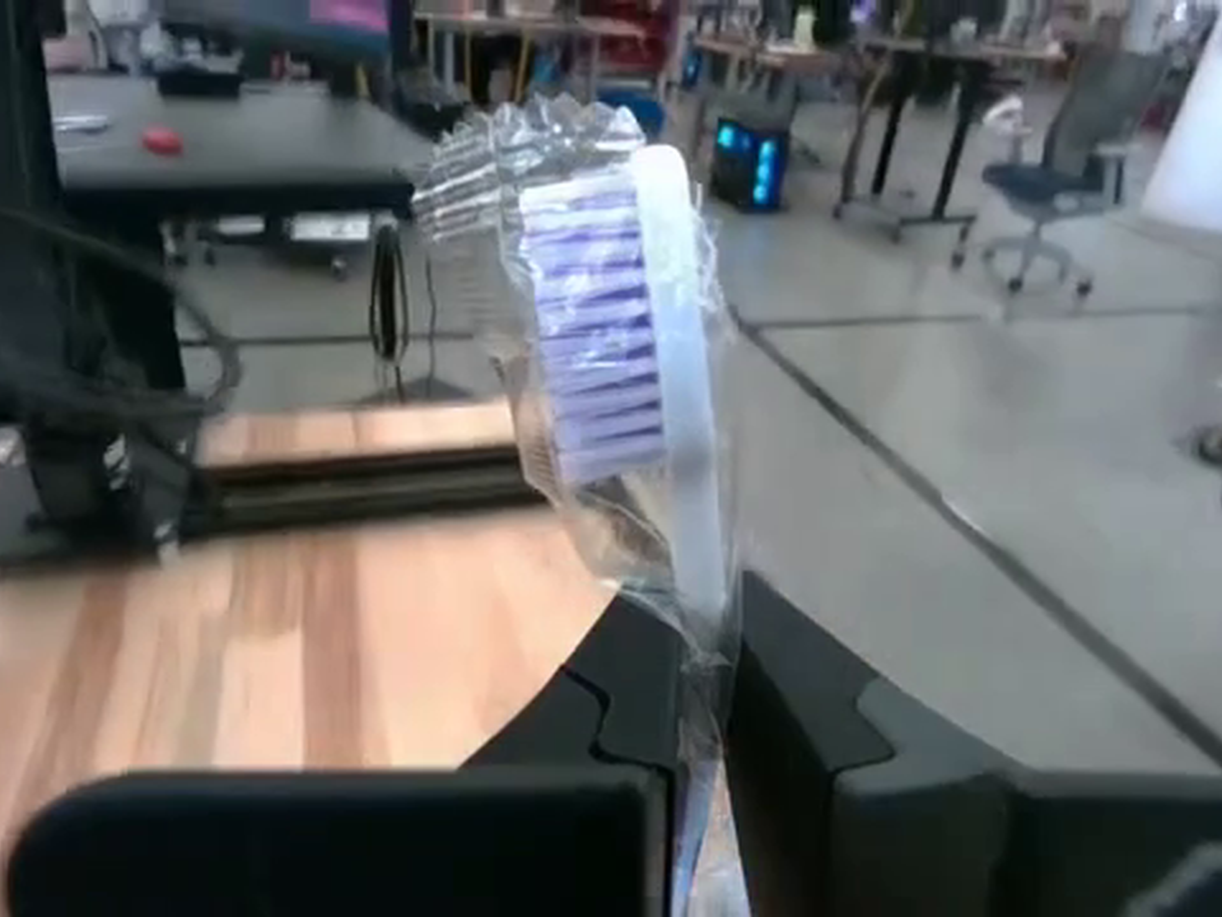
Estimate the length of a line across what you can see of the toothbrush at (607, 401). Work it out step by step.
True size: about 1.7 cm
Opposite edges: (549, 411), (712, 385)
Size in the image = sqrt((712 - 549)^2 + (411 - 385)^2) = 165 px
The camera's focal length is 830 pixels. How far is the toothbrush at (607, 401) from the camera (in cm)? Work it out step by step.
Depth = focal length * true size / size in the image = 830 * 1.7 / 165 = 8.6 cm
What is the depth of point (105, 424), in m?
0.525
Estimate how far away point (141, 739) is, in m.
0.433
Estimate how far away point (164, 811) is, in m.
0.035
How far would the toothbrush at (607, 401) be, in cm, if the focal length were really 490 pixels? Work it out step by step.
Depth = focal length * true size / size in the image = 490 * 1.7 / 165 = 5.0 cm
